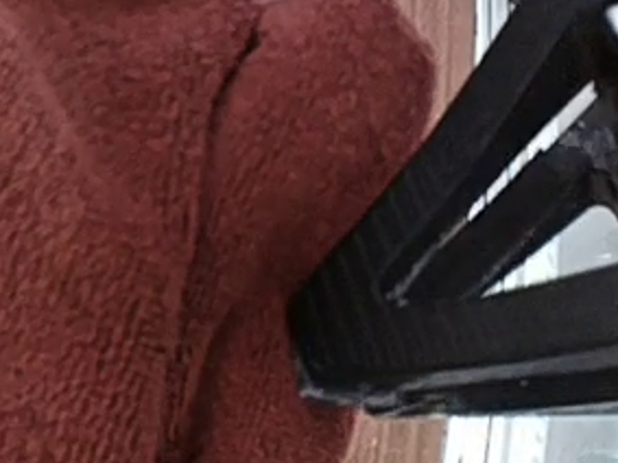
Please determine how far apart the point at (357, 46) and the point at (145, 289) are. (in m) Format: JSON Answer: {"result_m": 0.055}
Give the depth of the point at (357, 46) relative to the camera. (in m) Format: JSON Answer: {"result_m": 0.118}
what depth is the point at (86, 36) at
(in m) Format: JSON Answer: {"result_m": 0.092}
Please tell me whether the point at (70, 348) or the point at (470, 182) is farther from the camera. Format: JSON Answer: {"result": "point at (470, 182)"}
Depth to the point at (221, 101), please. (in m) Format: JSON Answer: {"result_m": 0.108}
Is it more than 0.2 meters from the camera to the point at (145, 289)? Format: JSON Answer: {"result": false}
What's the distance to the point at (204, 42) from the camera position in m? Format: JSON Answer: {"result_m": 0.106}
